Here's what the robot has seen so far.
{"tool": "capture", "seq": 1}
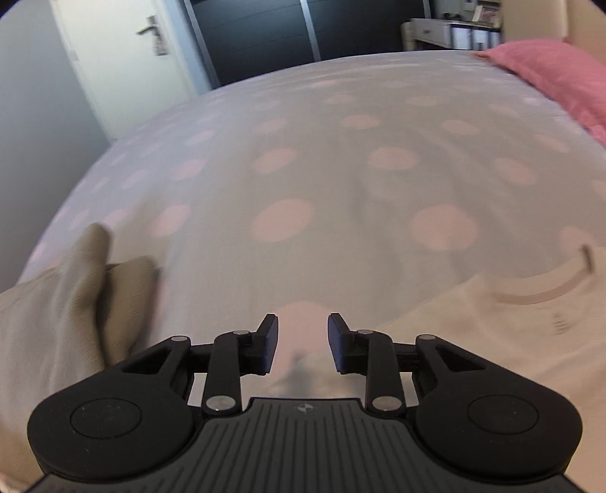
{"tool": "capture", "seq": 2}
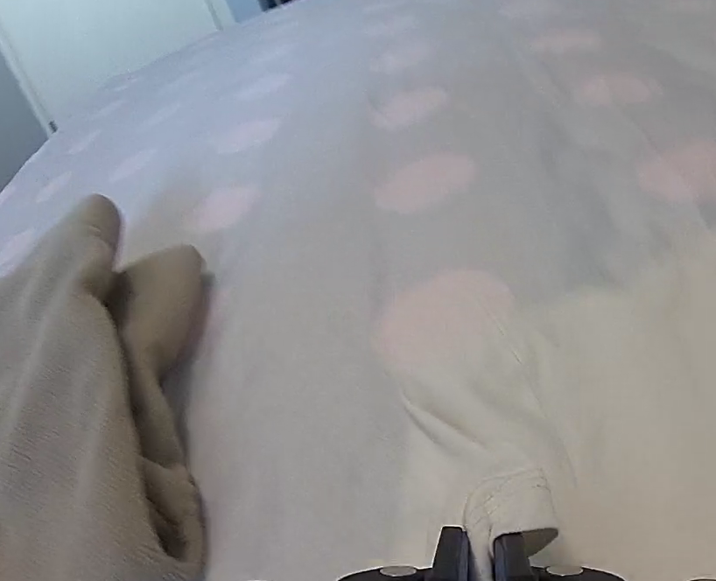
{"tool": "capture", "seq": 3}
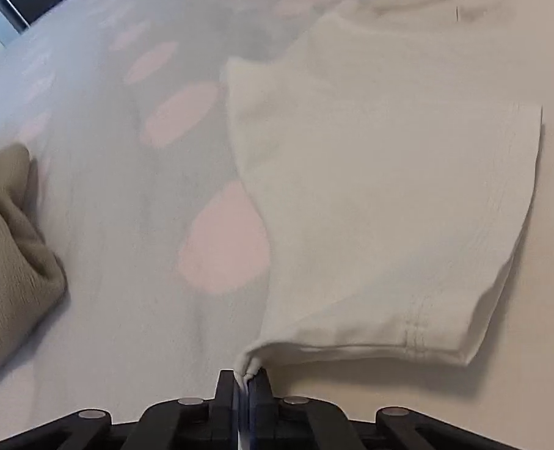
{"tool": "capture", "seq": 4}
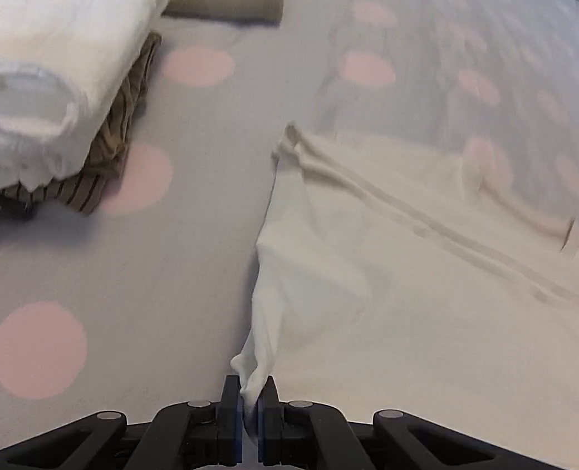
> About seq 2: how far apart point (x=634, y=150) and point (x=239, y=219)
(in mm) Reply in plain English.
The Euclidean distance from point (x=634, y=150) to point (x=239, y=219) measures 287 millimeters.
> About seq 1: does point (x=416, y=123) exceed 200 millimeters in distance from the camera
Yes.
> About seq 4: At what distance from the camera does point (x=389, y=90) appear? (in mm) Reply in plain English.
The range from the camera to point (x=389, y=90) is 436 millimeters.
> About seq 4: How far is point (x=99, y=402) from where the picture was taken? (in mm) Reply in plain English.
In camera coordinates, point (x=99, y=402) has a depth of 233 millimeters.
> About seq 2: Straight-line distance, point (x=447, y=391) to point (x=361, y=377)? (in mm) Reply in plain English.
The distance from point (x=447, y=391) to point (x=361, y=377) is 46 millimeters.
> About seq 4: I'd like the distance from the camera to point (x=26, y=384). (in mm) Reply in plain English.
The camera sees point (x=26, y=384) at a depth of 224 millimeters.
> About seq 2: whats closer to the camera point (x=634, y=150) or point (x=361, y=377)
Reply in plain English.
Of point (x=634, y=150) and point (x=361, y=377), nearest the camera position is point (x=361, y=377).
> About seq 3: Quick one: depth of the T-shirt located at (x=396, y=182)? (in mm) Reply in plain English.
The camera sees the T-shirt located at (x=396, y=182) at a depth of 198 millimeters.
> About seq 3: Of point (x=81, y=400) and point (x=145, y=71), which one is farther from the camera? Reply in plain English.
Of point (x=145, y=71) and point (x=81, y=400), the one farther from the camera is point (x=145, y=71).
